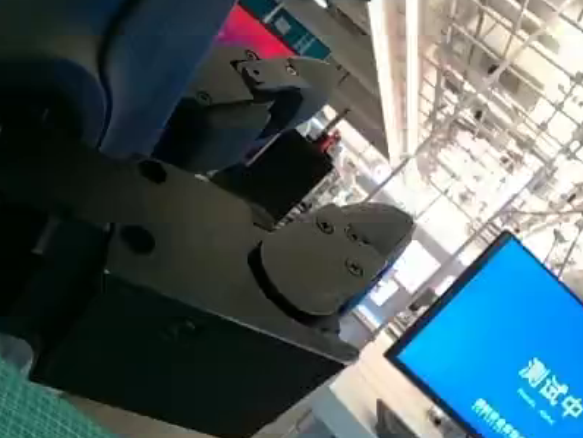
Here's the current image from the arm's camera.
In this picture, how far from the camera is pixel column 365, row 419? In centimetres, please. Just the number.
101.6
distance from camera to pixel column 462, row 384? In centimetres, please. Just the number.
109.5
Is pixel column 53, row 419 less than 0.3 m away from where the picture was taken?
no
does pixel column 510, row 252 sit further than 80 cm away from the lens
yes
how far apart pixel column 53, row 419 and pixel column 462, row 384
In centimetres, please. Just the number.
84.5
